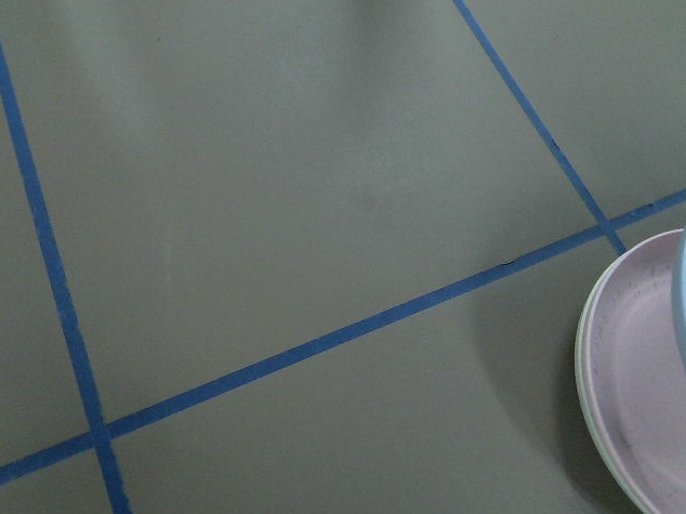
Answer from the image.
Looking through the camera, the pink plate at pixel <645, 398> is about 35.5 cm away.
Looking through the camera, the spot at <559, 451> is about 33.9 cm away.
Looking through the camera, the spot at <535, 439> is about 34.0 cm away.
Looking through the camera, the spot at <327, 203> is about 38.1 cm away.
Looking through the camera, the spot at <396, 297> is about 36.3 cm away.
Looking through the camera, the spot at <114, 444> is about 30.2 cm away.
